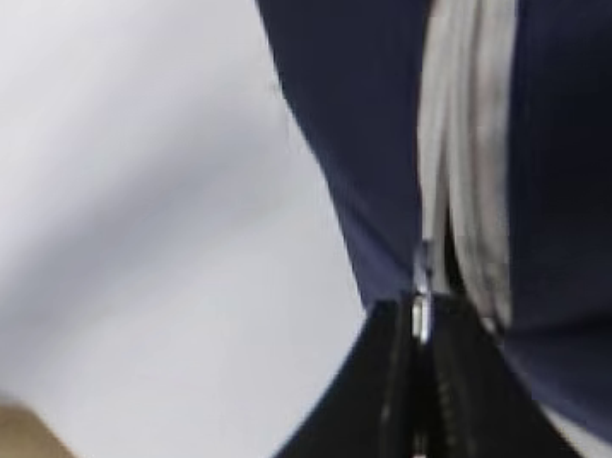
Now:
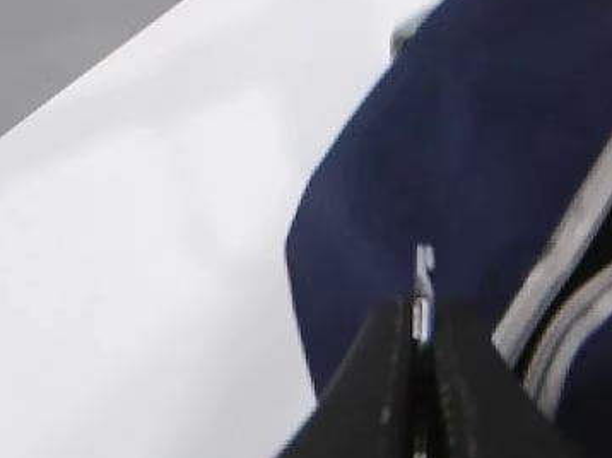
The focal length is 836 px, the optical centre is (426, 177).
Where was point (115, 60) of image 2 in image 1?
out of view
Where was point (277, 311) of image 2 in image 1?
out of view
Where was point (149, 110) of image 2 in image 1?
out of view
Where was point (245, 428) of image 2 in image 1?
[173, 89]
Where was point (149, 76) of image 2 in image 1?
out of view
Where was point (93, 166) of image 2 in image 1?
out of view
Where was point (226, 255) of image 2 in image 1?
out of view
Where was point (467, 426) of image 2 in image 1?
on the gripper
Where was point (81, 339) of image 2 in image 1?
out of view
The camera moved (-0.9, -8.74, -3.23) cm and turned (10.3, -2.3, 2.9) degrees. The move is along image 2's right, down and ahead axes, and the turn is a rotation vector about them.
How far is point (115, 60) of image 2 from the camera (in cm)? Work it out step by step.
Same point in image 1: out of view, so can't triangulate
Depth ≈ 71.1 cm
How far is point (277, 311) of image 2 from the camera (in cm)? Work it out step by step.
Same point in image 1: out of view, so can't triangulate
Depth ≈ 45.3 cm
